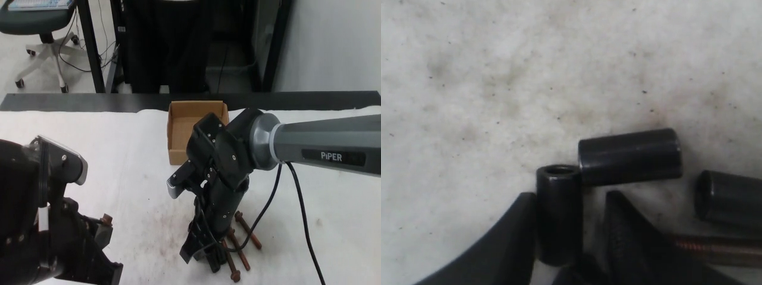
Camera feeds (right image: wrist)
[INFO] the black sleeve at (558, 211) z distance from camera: 11.1 cm
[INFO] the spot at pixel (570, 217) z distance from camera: 11.2 cm
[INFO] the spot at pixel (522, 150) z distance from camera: 12.4 cm
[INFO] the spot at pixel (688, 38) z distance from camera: 10.7 cm
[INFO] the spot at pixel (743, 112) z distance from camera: 10.9 cm
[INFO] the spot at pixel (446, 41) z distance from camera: 11.9 cm
